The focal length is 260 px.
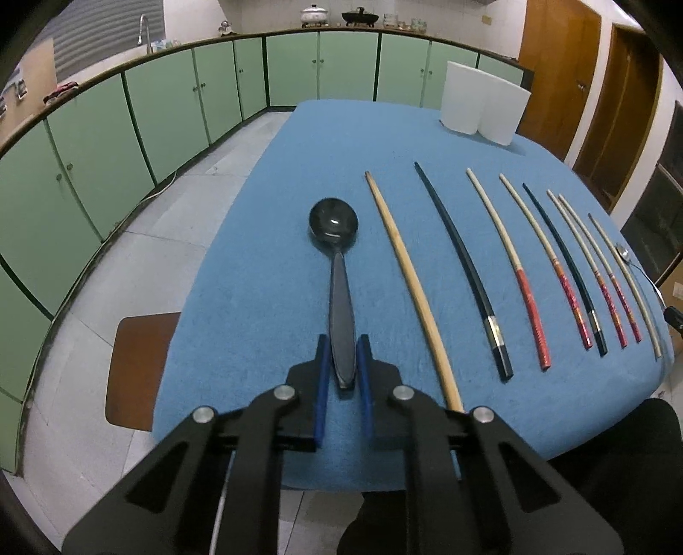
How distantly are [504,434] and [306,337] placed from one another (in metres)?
0.112

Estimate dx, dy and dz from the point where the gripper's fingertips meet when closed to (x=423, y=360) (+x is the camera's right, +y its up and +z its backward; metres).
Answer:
(0.045, -0.010, -0.005)

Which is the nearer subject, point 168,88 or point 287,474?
point 287,474

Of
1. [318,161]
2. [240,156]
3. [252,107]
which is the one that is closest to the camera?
[318,161]

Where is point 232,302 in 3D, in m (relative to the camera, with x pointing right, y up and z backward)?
(-0.071, -0.014, -0.157)

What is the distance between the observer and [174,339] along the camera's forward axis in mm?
139

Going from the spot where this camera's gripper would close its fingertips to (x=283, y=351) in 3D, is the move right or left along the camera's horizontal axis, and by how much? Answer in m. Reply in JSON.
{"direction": "left", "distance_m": 0.033}

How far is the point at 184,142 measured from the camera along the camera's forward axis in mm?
1178

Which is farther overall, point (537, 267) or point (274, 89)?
point (274, 89)

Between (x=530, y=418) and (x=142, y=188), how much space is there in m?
1.565

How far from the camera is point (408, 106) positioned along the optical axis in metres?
0.446

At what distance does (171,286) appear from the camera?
783 millimetres

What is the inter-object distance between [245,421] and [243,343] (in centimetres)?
8.3

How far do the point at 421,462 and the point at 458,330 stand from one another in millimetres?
111

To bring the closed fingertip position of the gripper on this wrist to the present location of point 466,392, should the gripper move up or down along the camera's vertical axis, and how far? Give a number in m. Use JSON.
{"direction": "down", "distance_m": 0.027}

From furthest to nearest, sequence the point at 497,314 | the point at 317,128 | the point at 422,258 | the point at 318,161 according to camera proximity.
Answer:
the point at 317,128
the point at 318,161
the point at 422,258
the point at 497,314

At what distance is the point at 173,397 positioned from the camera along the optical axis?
0.381ft

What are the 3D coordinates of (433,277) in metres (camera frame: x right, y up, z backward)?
(0.061, 0.002, -0.172)

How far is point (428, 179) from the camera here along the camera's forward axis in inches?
10.02

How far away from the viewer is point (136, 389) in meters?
0.349

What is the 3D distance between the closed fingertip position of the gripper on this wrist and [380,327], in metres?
0.029

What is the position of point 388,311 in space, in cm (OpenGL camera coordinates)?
(2.7, -1.9, -15.5)

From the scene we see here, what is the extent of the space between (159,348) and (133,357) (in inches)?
2.88

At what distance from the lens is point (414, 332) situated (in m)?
0.147

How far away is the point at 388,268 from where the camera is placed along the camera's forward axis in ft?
0.577

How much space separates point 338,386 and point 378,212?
0.145 m

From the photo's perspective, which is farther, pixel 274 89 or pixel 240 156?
pixel 274 89
